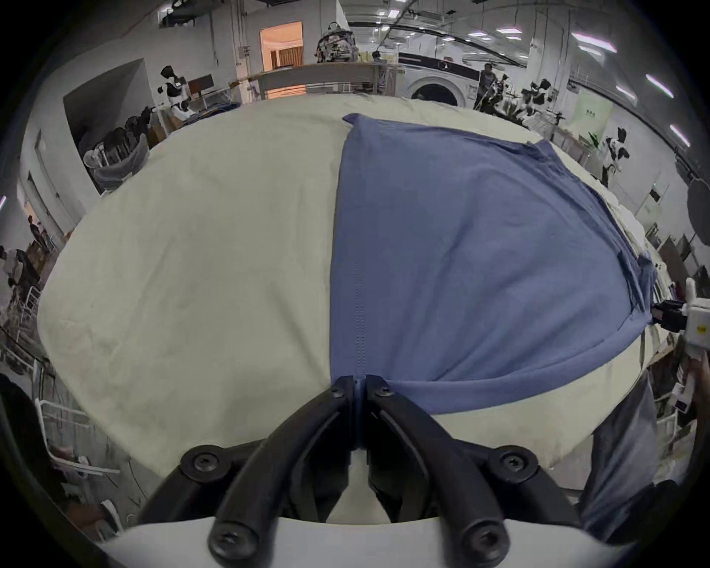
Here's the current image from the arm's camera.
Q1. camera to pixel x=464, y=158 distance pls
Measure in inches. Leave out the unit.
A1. 10.3

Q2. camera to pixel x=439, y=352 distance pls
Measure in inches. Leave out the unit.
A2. 6.3

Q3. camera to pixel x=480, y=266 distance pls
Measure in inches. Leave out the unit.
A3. 7.4

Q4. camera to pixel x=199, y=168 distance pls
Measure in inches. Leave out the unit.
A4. 9.2

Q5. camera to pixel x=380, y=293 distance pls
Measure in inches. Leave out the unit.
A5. 6.8

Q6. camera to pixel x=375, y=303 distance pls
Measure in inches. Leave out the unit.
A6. 6.7

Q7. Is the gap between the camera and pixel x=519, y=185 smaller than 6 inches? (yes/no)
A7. No.

